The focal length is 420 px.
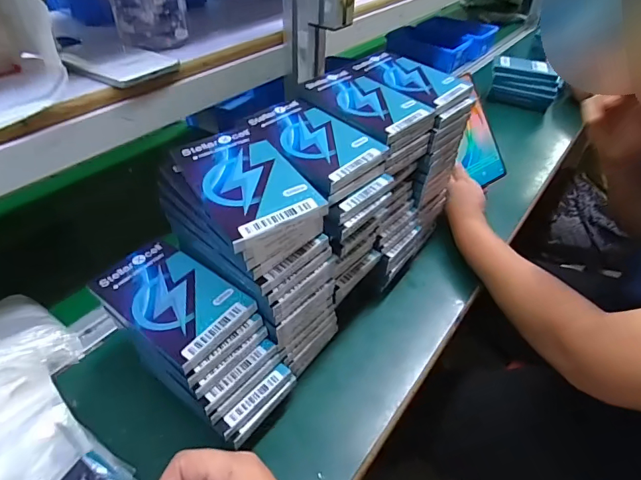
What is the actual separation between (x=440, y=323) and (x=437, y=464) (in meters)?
0.331

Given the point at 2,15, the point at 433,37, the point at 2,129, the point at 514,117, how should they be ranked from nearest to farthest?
1. the point at 2,129
2. the point at 2,15
3. the point at 514,117
4. the point at 433,37

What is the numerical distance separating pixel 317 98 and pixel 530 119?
733 millimetres

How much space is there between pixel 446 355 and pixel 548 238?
513 millimetres

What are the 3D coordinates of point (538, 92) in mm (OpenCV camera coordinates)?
(473, -321, 915)

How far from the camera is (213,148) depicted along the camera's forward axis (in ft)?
1.199

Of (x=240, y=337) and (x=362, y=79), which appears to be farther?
(x=362, y=79)

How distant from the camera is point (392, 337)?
472 mm

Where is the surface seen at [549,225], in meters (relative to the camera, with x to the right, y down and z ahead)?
(0.551, -0.035, 1.015)

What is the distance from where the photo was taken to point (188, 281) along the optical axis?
372 mm

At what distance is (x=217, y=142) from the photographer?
0.371 m

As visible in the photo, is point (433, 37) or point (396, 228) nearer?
point (396, 228)

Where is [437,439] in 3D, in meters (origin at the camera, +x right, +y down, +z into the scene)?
(0.191, 0.326, 0.689)

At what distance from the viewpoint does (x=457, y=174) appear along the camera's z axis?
0.606 metres

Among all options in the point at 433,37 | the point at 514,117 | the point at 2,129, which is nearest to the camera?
the point at 2,129

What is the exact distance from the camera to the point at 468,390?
2.218ft

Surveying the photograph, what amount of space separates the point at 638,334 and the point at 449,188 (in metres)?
0.282

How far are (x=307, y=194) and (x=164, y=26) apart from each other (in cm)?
29.4

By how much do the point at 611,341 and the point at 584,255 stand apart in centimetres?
69.4

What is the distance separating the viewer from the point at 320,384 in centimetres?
43.3

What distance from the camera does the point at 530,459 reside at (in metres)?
0.611

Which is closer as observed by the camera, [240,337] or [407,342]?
[240,337]

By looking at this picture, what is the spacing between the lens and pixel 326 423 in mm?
404
